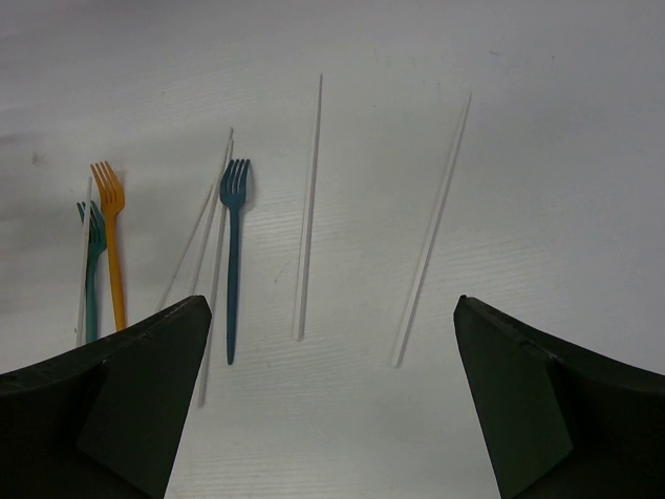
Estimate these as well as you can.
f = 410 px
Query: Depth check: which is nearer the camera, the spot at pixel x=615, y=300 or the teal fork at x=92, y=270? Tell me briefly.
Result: The closer one is the spot at pixel x=615, y=300.
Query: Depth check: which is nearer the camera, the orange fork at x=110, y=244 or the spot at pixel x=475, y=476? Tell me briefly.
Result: The closer one is the spot at pixel x=475, y=476.
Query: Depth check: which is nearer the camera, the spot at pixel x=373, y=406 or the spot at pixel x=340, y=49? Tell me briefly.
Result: The closer one is the spot at pixel x=373, y=406.
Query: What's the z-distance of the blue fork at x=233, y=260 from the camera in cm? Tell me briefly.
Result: Its depth is about 35.0 cm.
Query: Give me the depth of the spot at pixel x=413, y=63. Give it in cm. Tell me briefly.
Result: Depth: 35.6 cm.
